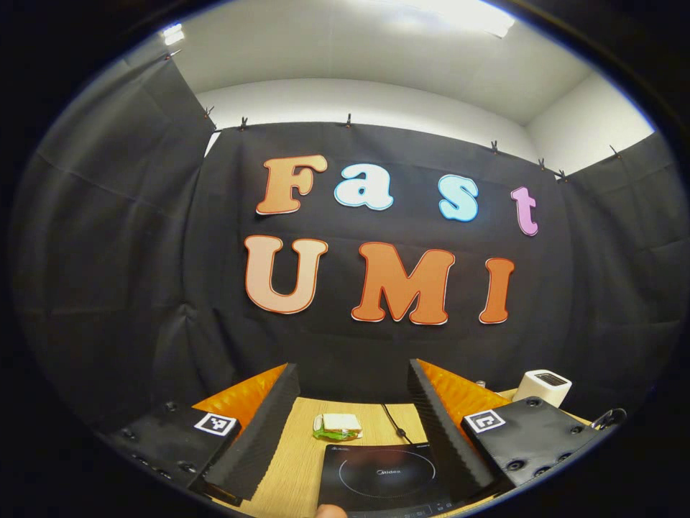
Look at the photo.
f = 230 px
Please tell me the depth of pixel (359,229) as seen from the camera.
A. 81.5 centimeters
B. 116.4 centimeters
A
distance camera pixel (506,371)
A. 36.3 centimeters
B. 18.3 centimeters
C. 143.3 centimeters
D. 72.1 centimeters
D
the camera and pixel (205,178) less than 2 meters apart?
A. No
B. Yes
B
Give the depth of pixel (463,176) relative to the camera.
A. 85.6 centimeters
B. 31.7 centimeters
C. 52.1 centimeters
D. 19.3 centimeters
A
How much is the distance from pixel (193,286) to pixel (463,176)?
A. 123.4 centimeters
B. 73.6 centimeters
A
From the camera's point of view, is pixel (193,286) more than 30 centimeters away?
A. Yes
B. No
A
